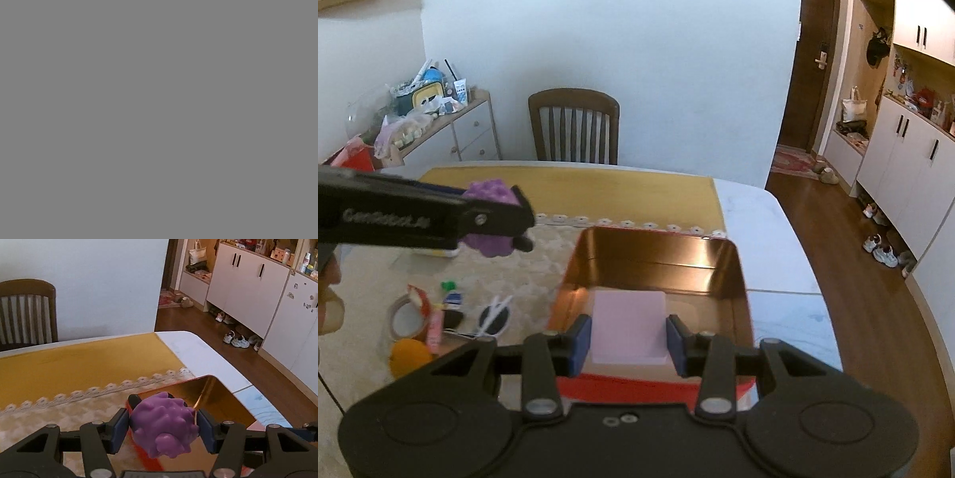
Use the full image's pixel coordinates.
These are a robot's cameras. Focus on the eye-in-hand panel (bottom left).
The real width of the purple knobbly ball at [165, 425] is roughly four centimetres.
